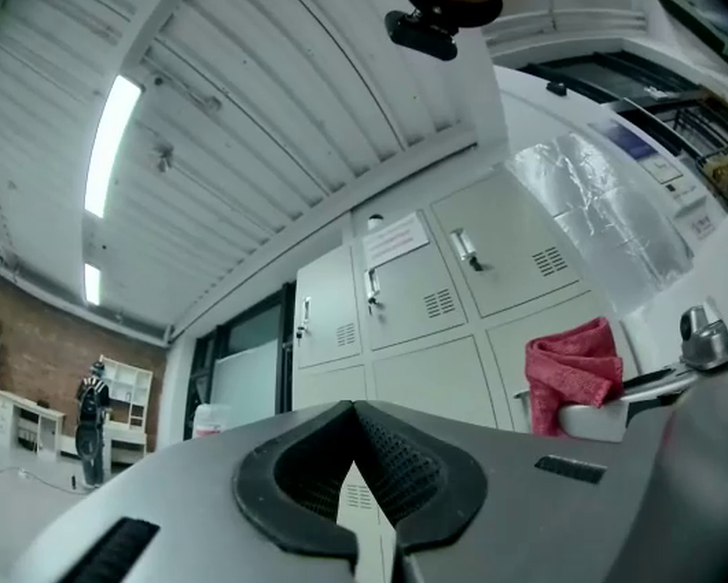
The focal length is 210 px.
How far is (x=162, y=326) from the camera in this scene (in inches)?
134.02

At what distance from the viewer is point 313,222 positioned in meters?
1.723

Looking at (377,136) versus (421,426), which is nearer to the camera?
(421,426)

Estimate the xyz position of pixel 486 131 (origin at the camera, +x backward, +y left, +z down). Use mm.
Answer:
(-1096, -839, -1073)

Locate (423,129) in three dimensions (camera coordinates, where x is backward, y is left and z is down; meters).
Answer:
(-1.315, -0.463, -1.208)

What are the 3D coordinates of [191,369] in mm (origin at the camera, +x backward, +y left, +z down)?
(-2992, 3209, 1452)

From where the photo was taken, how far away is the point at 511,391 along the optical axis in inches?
13.76

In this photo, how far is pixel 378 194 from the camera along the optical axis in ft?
5.217

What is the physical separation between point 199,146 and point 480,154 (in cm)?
203.1

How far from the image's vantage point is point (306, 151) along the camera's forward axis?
136.9 centimetres

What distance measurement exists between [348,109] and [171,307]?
404.7 cm

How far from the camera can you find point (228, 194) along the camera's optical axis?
4.966 feet

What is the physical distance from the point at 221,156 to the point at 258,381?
2.173 metres

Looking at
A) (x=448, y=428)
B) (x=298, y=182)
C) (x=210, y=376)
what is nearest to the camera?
(x=448, y=428)

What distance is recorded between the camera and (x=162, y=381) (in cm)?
294.8

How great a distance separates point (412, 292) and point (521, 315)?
10.78 inches

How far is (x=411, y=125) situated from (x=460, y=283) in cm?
143.3

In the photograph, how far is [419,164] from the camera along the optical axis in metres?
1.376

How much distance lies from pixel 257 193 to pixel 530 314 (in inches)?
77.34

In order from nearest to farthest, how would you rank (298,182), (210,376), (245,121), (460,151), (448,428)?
(448,428) → (245,121) → (460,151) → (298,182) → (210,376)

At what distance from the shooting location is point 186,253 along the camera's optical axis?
196.2cm

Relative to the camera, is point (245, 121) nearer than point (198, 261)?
Yes

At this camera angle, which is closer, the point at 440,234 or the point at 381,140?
the point at 440,234
